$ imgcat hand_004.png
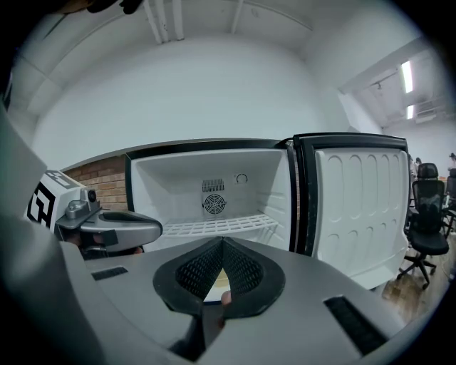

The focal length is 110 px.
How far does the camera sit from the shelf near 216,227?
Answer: 12.0 inches
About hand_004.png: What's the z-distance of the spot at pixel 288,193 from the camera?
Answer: 9.8 inches
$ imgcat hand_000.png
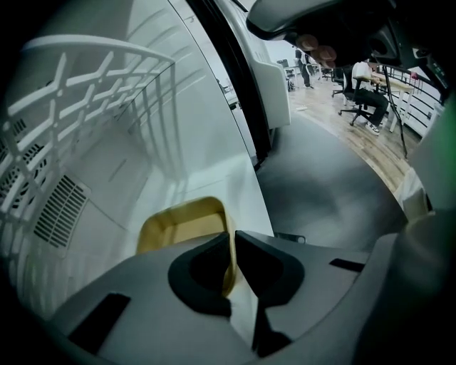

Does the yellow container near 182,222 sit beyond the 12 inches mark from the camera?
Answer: nope
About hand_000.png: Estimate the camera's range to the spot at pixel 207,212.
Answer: 6.0 inches
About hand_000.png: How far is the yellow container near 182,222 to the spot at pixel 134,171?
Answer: 5.8 inches
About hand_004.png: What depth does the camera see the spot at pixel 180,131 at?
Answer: 24.1 inches
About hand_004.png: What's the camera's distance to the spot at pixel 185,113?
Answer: 24.3 inches
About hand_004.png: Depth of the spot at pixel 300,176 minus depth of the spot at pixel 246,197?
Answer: -9.3 inches
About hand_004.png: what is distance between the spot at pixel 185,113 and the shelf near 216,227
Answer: 27.9 inches
